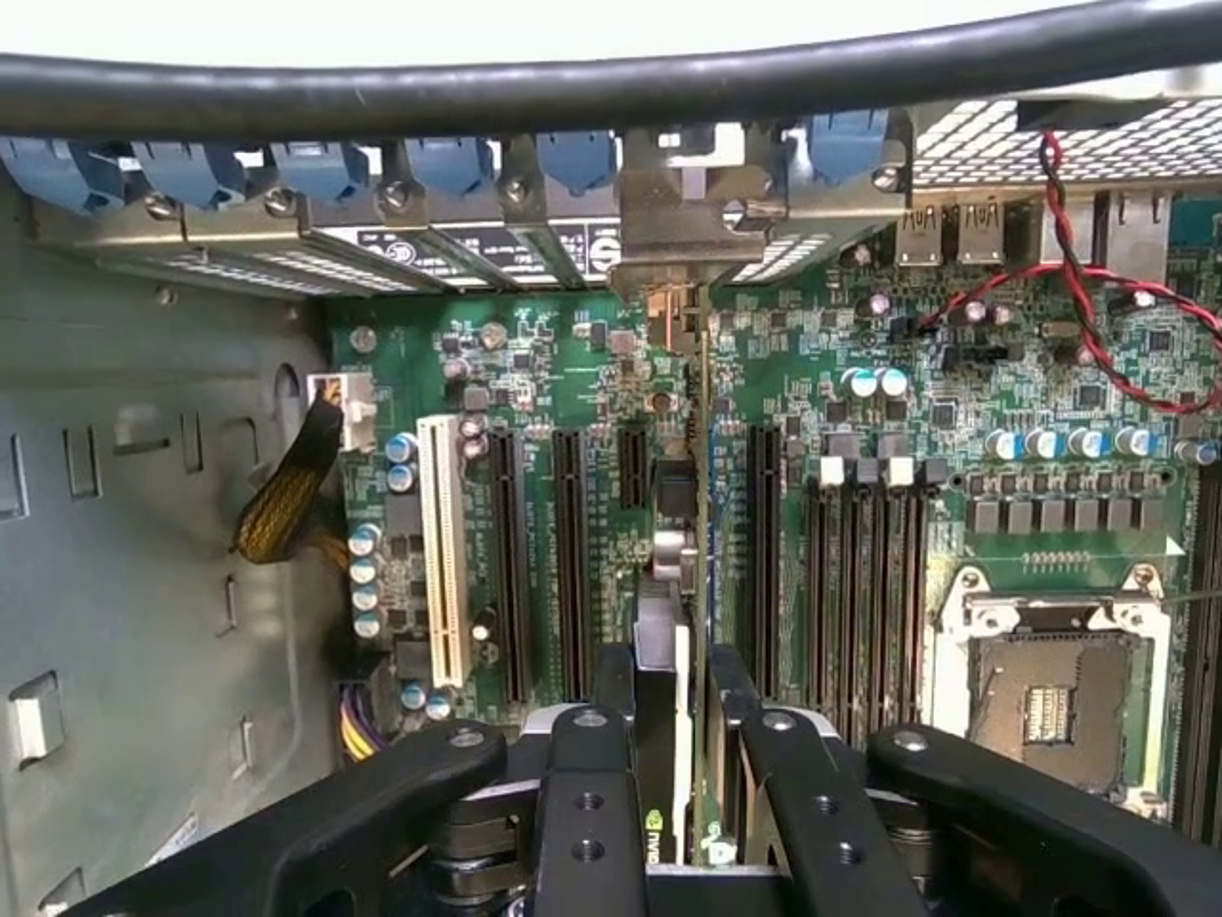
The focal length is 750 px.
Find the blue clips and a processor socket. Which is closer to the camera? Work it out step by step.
Blue clips: at (573, 165), depth ≈ 11.4 cm
Processor socket: at (1049, 698), depth ≈ 24.6 cm
Comparison: 11.4 < 24.6
Closer to the camera: blue clips
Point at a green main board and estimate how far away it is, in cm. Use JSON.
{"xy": [1070, 383], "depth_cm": 23.4}
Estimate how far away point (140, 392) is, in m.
0.16
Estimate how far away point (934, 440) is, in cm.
23.7
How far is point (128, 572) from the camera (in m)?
0.15
